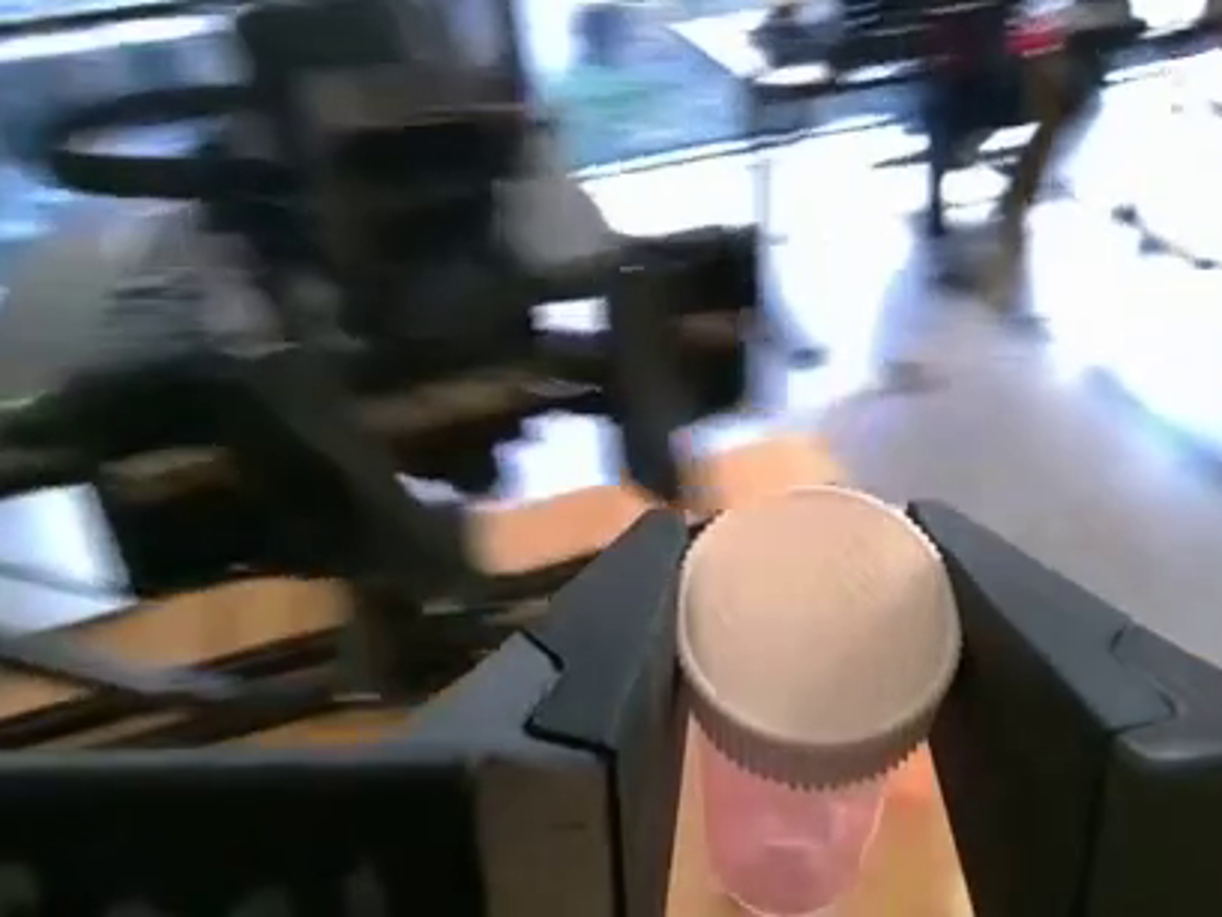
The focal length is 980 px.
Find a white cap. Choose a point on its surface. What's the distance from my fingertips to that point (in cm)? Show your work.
Where the fingertips would meet: pixel (805, 544), depth ≈ 10.9 cm
White cap: pixel (816, 591), depth ≈ 8.7 cm
Forward = object depth - fingertip depth = 8.7 - 10.9 = -2.2 cm
Right of the fingertips ≈ -0.1 cm
Down from the fingertips ≈ 0.1 cm
Total distance = sqrt(forward^2 + right^2 + down^2) = sqrt((-2.2)^2 + (-0.1)^2 + 0.1^2) = 2.2 cm
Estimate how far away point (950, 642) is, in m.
0.08
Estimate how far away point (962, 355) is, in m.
2.73
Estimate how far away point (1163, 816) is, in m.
0.06
